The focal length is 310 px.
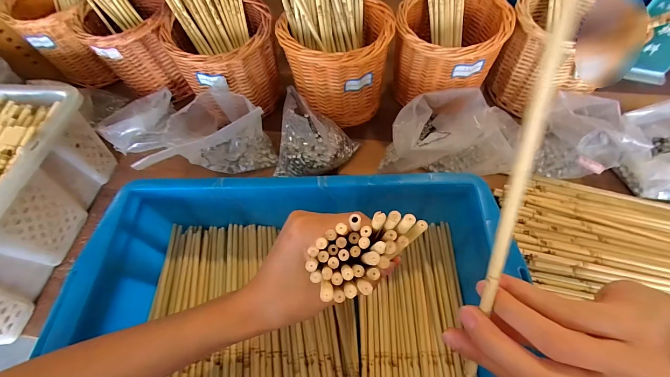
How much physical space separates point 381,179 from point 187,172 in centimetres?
37.6

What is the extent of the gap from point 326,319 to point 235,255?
13.5cm

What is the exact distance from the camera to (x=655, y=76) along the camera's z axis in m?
0.558

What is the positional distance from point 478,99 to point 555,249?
232 mm

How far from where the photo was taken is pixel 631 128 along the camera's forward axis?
42.5 cm

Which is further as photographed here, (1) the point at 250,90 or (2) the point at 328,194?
(1) the point at 250,90

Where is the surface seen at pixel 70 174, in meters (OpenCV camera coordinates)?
(-0.396, -0.021, 0.458)

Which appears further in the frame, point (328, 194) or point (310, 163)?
point (310, 163)

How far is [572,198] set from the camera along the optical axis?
44.3 cm

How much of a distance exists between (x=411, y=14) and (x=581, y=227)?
42.7 centimetres

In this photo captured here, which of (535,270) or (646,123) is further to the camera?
(646,123)

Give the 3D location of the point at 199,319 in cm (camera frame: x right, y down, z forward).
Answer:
(-10.3, 10.0, 23.4)

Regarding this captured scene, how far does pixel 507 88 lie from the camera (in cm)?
52.5

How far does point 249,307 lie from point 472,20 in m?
0.568

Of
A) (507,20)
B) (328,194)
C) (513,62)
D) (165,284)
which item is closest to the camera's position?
(328,194)

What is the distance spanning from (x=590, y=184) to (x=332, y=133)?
1.332ft

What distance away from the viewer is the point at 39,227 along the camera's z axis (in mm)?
417

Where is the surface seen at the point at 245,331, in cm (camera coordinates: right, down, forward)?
(-6.7, 10.7, 22.9)

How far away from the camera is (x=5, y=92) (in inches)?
17.37

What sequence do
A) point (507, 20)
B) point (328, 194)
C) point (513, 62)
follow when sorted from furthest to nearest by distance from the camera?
1. point (513, 62)
2. point (507, 20)
3. point (328, 194)

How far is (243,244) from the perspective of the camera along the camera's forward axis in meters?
0.389

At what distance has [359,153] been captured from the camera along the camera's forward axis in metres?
0.525

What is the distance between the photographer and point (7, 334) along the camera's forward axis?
1.303 ft
